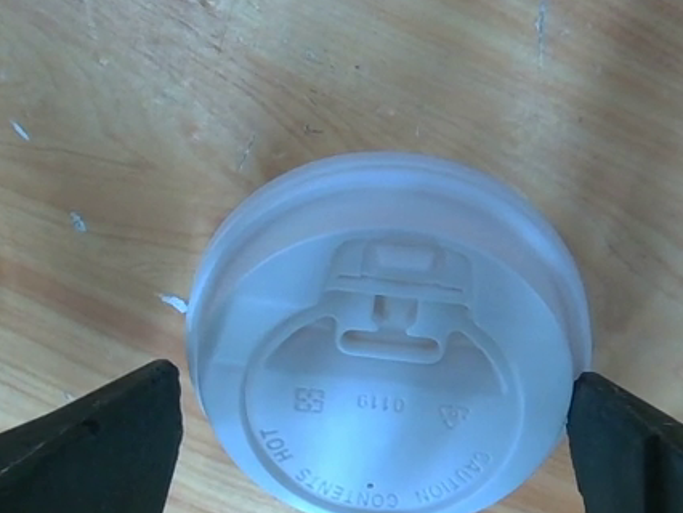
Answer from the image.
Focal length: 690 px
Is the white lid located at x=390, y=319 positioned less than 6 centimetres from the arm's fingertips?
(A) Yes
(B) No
A
